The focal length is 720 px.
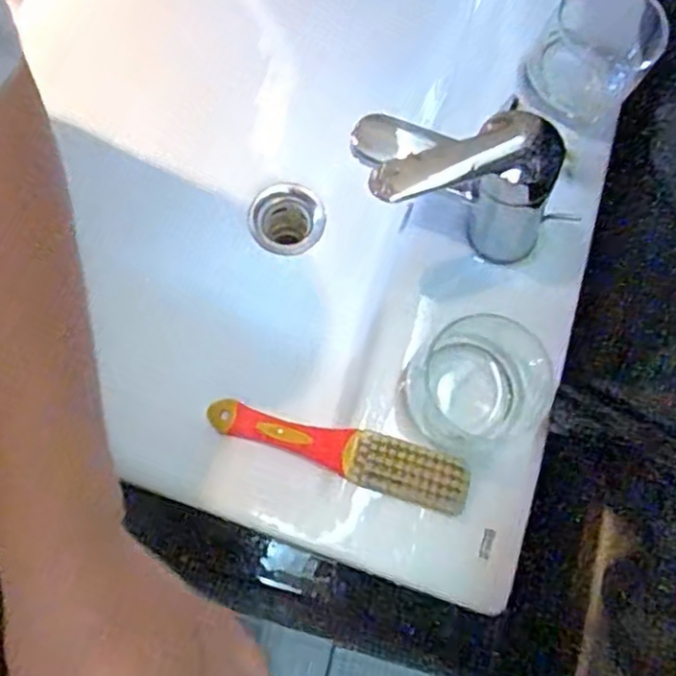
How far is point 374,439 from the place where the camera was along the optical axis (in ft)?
1.440

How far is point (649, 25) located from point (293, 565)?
17.53 inches

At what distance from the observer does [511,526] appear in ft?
1.451

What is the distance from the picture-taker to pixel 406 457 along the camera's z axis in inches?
17.09

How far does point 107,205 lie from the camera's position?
1.698 feet

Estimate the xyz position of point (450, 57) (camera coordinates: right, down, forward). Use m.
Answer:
(0.085, -0.213, 0.533)

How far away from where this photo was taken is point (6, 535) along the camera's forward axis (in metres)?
0.321

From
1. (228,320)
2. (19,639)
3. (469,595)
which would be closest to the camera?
(19,639)

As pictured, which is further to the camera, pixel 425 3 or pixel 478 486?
pixel 425 3

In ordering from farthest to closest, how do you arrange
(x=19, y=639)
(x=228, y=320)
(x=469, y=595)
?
(x=228, y=320) → (x=469, y=595) → (x=19, y=639)

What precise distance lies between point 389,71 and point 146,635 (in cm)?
42.3

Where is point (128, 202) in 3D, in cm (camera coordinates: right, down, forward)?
(-15.8, -10.2, 52.6)

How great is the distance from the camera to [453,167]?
1.187 ft

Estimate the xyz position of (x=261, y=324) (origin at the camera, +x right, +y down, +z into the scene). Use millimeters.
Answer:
(-56, -11, 529)

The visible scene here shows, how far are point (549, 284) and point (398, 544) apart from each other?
19.1cm

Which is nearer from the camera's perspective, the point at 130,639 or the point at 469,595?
the point at 130,639

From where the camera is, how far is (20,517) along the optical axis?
0.323 m

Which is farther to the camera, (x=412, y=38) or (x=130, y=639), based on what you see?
(x=412, y=38)

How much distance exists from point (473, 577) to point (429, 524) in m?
0.038

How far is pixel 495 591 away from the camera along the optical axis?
17.22 inches

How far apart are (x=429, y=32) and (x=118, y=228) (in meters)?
0.277

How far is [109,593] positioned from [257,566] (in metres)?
0.231

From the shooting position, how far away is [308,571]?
0.543 m
